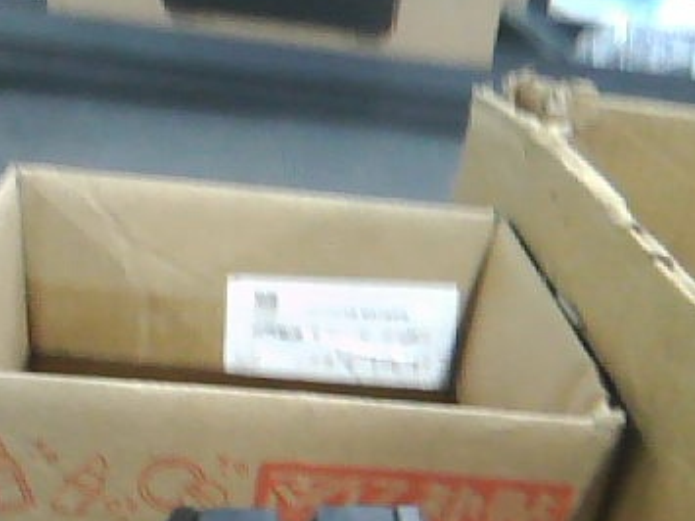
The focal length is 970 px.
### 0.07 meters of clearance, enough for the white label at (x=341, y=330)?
yes

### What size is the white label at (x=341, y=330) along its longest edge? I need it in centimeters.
Estimated 9.7 centimeters.

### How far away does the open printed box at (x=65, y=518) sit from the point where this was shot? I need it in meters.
The camera is 0.271 meters from the open printed box at (x=65, y=518).

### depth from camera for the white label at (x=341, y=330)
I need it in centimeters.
Depth: 40.3 centimeters.

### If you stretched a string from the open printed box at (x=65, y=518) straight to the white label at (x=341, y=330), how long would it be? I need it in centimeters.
I get 16.5 centimeters.

